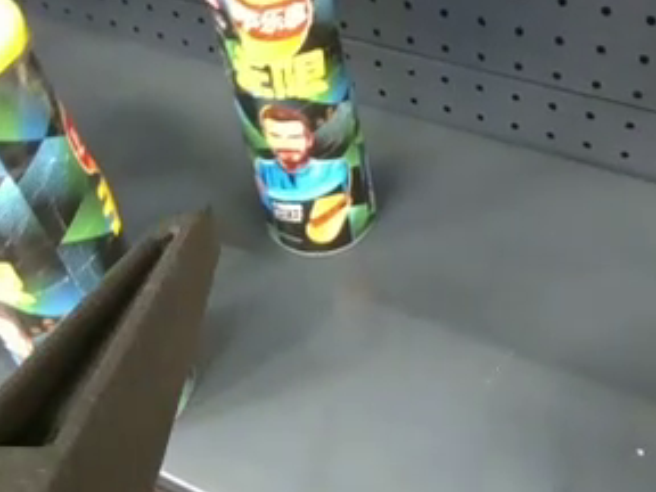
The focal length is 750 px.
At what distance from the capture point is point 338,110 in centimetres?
37.4

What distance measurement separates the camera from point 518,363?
0.377 m

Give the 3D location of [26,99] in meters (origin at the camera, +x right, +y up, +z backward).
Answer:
(-0.100, 0.050, -0.273)

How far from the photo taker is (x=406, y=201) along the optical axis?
0.468 m

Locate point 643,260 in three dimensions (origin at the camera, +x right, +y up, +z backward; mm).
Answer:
(181, -9, -410)

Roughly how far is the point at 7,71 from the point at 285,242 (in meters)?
0.211

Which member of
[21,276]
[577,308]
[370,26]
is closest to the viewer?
[21,276]

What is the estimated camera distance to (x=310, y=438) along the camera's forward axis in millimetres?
366

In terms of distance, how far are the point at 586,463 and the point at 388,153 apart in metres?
0.246

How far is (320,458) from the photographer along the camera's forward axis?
359 mm

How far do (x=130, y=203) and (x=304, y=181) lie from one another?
15.6 cm

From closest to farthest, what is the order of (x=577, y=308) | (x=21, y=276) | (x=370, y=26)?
(x=21, y=276) → (x=577, y=308) → (x=370, y=26)

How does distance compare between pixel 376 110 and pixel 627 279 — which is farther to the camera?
pixel 376 110

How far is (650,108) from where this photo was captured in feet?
1.374

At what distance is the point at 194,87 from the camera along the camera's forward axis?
0.587m

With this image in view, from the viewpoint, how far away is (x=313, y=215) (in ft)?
1.369

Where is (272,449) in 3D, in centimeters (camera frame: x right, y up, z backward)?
(-2.5, -9.8, -36.6)

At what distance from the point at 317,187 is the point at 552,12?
0.167 meters

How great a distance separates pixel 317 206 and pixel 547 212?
14.2 centimetres

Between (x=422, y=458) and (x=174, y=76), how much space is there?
1.234 ft

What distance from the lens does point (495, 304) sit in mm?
405

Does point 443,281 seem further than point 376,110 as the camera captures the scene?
No

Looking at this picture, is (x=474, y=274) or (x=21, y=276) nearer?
(x=21, y=276)
